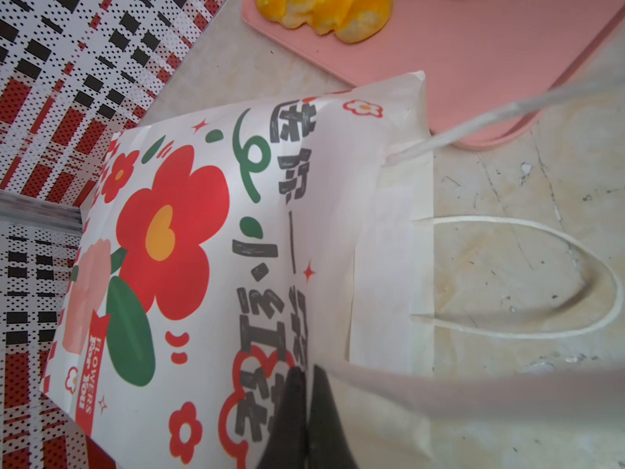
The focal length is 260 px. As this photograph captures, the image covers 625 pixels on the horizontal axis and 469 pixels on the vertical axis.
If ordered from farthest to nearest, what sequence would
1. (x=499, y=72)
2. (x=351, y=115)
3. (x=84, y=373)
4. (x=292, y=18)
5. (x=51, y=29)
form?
(x=51, y=29)
(x=292, y=18)
(x=499, y=72)
(x=84, y=373)
(x=351, y=115)

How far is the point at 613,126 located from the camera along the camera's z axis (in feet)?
0.537

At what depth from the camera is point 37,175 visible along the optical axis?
457mm

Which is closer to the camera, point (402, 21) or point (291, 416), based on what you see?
point (291, 416)

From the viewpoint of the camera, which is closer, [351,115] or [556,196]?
[351,115]

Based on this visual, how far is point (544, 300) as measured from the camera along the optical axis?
0.531 ft

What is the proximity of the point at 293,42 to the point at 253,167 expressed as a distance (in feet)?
0.794

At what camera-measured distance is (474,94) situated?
201 mm

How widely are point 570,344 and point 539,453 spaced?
0.060 m

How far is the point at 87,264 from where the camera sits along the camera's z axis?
7.36 inches

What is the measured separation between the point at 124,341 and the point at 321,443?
0.141 metres

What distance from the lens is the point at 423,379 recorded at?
18.0 centimetres

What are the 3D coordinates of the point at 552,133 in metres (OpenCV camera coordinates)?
(0.158, -0.062, 0.177)

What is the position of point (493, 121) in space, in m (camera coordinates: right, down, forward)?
(0.126, -0.073, 0.186)

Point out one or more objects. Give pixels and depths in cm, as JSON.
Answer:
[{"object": "paper bag", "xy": [190, 243], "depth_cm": 14.3}]

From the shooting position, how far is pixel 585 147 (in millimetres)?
167

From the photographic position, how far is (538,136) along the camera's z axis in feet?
0.590

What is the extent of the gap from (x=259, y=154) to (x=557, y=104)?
19.9 cm
